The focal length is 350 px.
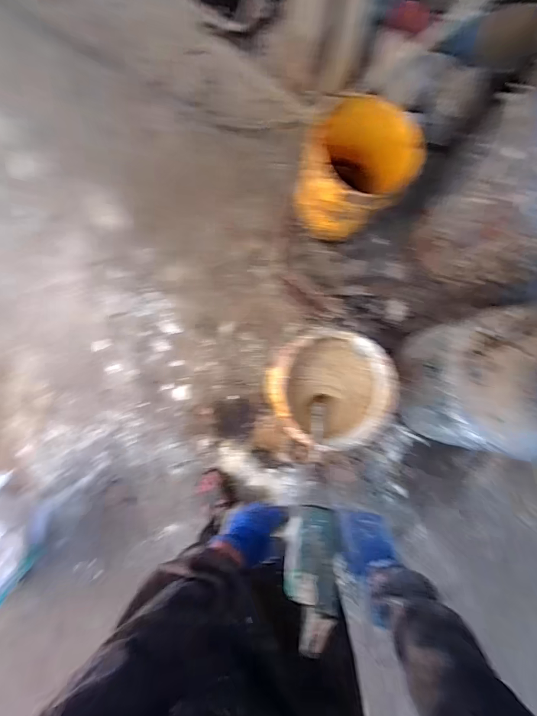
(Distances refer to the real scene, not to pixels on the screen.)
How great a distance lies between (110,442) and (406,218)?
1449 mm

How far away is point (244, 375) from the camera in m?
1.186

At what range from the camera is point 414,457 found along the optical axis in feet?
4.058

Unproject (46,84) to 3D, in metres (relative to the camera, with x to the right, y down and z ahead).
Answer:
(-0.735, -0.903, 1.146)

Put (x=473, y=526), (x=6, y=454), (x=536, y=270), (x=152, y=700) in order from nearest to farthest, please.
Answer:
1. (x=152, y=700)
2. (x=536, y=270)
3. (x=6, y=454)
4. (x=473, y=526)

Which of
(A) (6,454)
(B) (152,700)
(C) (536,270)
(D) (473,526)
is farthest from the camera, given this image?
(D) (473,526)

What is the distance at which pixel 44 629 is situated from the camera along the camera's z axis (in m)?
1.085

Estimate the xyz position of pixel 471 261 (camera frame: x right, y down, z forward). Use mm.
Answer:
(652, -310, 1116)

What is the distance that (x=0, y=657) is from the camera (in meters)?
1.055

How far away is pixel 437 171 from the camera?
51.66 inches

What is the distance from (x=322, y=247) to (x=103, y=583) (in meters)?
1.349

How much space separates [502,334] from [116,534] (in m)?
1.269

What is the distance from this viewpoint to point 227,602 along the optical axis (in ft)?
1.447

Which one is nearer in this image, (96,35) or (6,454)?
(6,454)

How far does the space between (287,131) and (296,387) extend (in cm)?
92.5

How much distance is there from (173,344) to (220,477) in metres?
0.474

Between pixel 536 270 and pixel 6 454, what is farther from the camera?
pixel 6 454

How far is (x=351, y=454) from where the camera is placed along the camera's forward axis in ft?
4.025

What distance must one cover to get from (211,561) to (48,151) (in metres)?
1.411

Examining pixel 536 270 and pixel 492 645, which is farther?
pixel 492 645

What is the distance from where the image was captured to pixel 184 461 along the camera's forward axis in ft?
3.824

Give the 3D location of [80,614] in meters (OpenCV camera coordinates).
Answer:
(-0.589, 0.805, 1.088)

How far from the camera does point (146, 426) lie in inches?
45.93
